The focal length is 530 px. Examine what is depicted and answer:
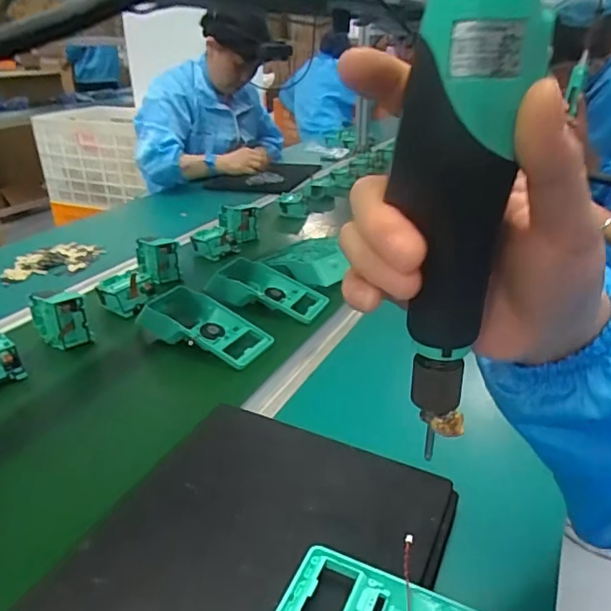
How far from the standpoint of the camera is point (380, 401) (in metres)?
0.602

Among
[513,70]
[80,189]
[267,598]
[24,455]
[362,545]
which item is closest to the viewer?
[513,70]

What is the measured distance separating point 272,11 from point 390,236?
117.0 centimetres

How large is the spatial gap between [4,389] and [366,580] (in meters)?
0.504

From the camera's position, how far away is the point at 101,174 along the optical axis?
228.0 cm

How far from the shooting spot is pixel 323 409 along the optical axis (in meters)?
0.603

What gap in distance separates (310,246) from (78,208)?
1790 mm

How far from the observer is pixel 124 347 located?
2.372 feet

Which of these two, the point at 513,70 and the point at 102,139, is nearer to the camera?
the point at 513,70

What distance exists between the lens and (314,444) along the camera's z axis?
20.11 inches

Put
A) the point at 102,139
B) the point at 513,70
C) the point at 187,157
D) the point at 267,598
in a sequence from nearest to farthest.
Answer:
the point at 513,70 < the point at 267,598 < the point at 187,157 < the point at 102,139

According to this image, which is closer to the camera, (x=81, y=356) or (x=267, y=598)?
(x=267, y=598)

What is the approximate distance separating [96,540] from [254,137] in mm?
1405

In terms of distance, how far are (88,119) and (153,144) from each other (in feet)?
3.263

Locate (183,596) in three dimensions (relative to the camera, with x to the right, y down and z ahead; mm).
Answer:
(-86, 206, 375)

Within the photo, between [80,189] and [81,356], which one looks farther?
[80,189]

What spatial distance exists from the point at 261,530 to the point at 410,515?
0.124 metres

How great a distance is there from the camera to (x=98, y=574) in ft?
1.274

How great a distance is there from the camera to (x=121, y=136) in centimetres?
210.4

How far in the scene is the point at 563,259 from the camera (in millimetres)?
202

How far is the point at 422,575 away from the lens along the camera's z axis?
0.414m

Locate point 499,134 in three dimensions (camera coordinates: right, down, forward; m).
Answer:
(0.065, -0.057, 0.177)

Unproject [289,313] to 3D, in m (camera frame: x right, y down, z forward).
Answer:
(-0.024, 0.011, 0.788)
